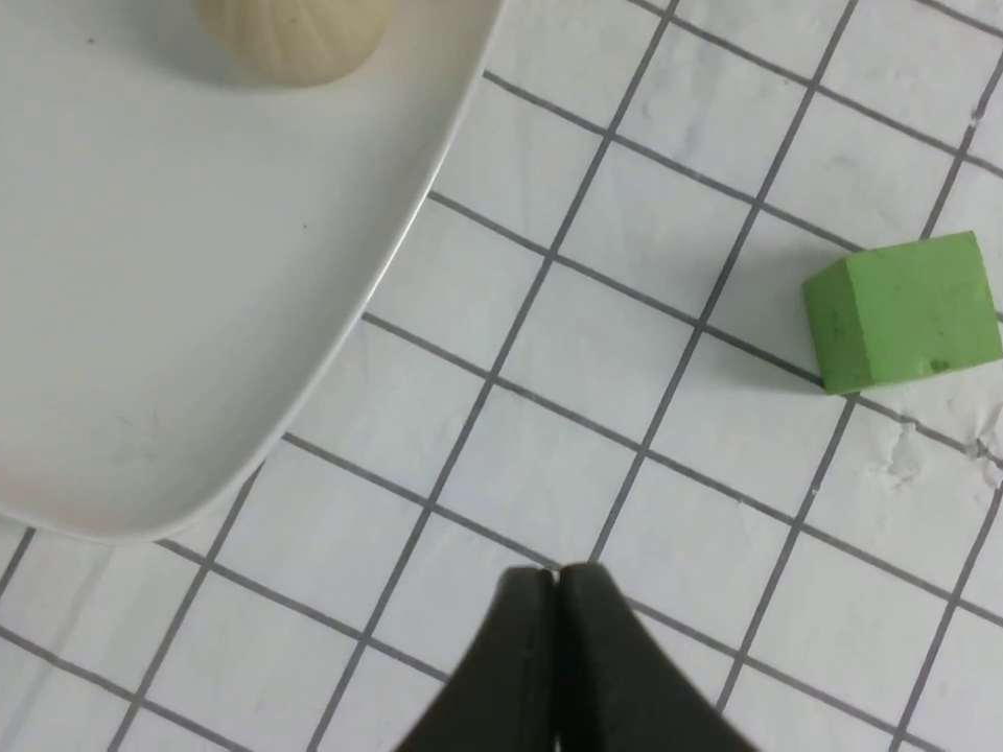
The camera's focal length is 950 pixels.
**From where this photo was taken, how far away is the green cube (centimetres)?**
24.1 centimeters

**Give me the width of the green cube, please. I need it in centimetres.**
4.8 centimeters

